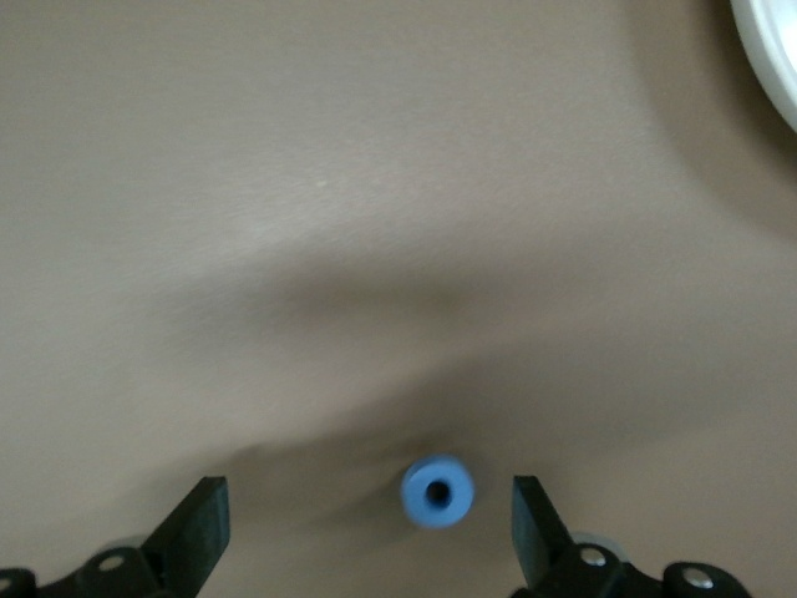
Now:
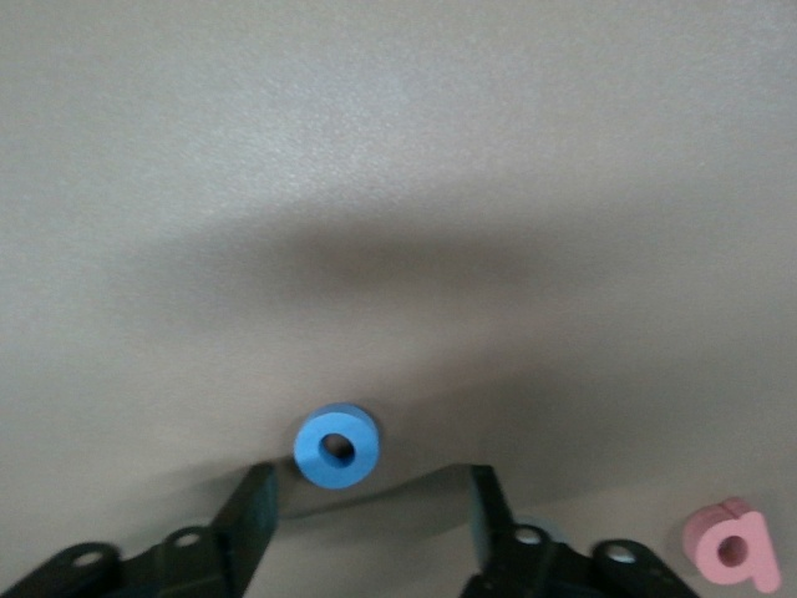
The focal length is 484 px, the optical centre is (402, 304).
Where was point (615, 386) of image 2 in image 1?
[632, 513]
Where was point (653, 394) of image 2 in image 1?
[662, 516]
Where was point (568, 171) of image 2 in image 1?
[582, 352]
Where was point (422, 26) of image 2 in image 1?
[466, 257]
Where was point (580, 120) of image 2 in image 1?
[588, 314]
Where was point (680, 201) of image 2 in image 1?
[668, 367]
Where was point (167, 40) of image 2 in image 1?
[274, 281]
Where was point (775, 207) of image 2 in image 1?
[739, 365]
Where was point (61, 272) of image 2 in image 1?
[189, 460]
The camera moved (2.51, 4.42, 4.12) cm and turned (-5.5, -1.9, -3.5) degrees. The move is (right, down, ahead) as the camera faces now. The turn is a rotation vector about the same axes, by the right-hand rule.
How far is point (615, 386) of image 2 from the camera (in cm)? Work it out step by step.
Same point in image 1: (632, 513)
Lens distortion: small
Corrected for the turn = (632, 513) rotated by (5.5, 1.9, 3.5) degrees = (631, 476)
Parallax in y = 476 - 386 = 90 px
Pixels from centre = 476 - 304 = 172 px
Depth = (focal length * move down - pixels from centre * move ahead) / parallax = (484 * 4.42 - 172 * 4.12) / 90 = (2139.28 - 708.64) / 90 = 1430.64 / 90 = 15.9 cm
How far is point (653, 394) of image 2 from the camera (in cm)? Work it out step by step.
Same point in image 1: (662, 516)
Lens distortion: small
Corrected for the turn = (662, 516) rotated by (5.5, 1.9, 3.5) degrees = (661, 481)
Parallax in y = 481 - 394 = 87 px
Pixels from centre = 481 - 304 = 177 px
Depth = (focal length * move down - pixels from centre * move ahead) / parallax = (484 * 4.42 - 177 * 4.12) / 87 = (2139.28 - 729.24) / 87 = 1410.04 / 87 = 16.2 cm
